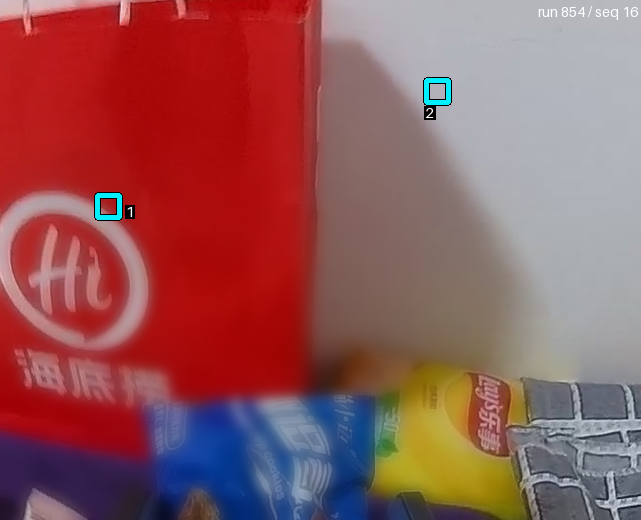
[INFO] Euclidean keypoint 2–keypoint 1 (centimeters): 18.9
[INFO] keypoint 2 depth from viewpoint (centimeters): 31.7
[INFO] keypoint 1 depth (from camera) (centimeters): 23.6
